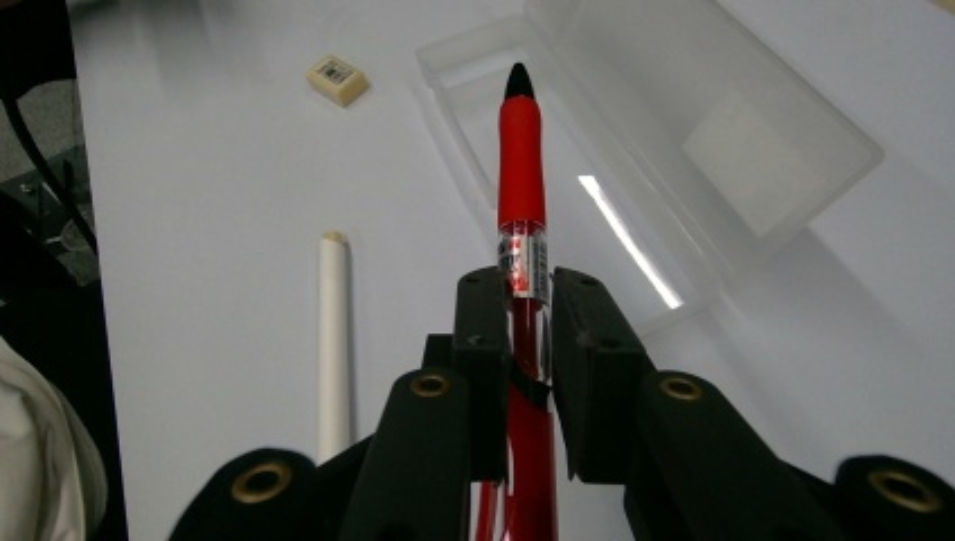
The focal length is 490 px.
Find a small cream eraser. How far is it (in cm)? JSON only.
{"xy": [336, 80], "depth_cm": 29.8}
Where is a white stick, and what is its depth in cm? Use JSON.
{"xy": [332, 246], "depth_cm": 24.3}
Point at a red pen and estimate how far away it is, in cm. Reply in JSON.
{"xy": [521, 215], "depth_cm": 9.6}
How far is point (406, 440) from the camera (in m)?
0.056
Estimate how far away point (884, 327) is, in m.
0.206
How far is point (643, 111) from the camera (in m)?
0.235
